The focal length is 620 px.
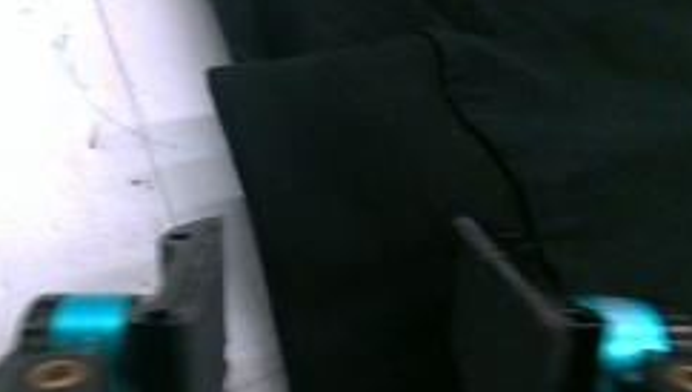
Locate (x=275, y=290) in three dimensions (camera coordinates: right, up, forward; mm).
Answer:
(-11, -15, 97)

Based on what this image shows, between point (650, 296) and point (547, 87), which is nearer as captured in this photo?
point (650, 296)

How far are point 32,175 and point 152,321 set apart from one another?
0.070 meters

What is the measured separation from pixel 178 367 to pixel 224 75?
0.224ft

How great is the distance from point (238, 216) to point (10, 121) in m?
0.053

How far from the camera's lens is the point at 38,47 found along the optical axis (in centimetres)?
14.1

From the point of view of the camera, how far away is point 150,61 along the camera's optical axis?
14.7cm

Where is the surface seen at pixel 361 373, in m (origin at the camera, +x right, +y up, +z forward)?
(0.002, -0.027, 0.094)

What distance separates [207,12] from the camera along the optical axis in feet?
0.528

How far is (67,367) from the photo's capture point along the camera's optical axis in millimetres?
63

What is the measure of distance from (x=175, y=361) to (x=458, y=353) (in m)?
0.045

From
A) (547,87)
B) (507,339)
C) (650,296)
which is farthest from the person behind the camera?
(547,87)

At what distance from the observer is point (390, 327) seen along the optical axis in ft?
0.319

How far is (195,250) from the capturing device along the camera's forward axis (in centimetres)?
8.7

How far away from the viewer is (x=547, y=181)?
11.4 centimetres

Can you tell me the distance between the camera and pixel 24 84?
13.4 cm

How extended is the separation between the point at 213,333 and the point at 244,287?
1.08 inches

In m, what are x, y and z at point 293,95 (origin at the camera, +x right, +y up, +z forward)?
(-0.010, 0.019, 0.118)

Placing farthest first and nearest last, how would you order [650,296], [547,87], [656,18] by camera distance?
[656,18] > [547,87] > [650,296]

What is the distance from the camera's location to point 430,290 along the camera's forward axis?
0.328 feet

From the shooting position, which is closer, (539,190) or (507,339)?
(507,339)

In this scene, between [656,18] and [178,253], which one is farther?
[656,18]
